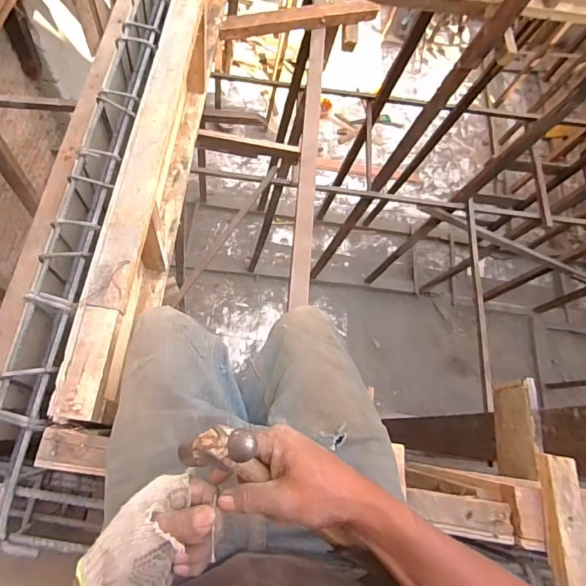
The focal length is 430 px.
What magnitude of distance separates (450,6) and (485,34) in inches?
6.65

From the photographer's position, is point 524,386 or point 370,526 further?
point 524,386

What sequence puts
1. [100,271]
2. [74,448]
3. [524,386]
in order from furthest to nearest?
[524,386] > [100,271] > [74,448]

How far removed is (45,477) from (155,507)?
1.585 ft

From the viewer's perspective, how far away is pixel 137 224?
714 mm

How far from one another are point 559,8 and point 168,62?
156.3 centimetres

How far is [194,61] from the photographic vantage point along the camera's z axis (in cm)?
114.4

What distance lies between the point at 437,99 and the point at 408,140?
300mm

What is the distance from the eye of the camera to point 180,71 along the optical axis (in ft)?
2.69

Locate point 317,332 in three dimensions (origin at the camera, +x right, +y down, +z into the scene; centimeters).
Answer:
(2.8, 5.0, 65.4)

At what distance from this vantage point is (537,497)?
70.1 centimetres

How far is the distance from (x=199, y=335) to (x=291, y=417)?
0.535ft

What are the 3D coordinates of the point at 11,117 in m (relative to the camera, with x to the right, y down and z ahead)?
(-1.390, -0.867, 1.822)

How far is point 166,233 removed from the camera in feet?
3.63

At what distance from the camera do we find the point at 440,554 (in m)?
0.41

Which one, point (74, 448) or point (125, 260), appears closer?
point (74, 448)

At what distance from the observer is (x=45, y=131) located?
211.7 centimetres

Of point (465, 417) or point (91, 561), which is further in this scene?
point (465, 417)

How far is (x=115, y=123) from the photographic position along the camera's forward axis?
948mm

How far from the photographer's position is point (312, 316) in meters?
0.68

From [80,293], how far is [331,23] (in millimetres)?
1335

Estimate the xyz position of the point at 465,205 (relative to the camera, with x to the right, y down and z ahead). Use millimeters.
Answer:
(1000, -561, 2726)

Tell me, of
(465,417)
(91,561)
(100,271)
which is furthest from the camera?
(465,417)
